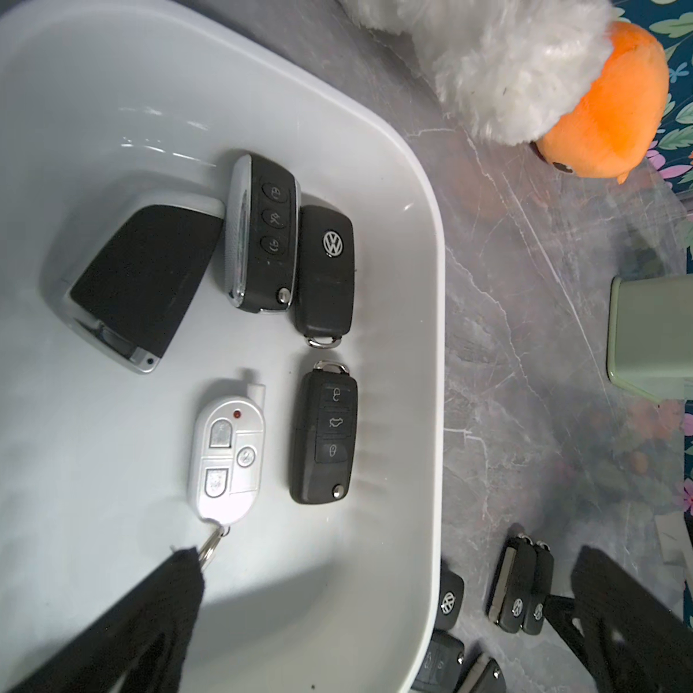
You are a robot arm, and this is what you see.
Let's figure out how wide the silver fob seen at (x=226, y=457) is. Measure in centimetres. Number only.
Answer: 2.9
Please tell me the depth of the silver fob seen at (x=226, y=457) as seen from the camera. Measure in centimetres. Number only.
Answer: 17.4
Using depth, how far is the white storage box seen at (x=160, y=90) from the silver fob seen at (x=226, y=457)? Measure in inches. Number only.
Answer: 5.3
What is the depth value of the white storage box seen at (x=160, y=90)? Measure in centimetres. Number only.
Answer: 13.4
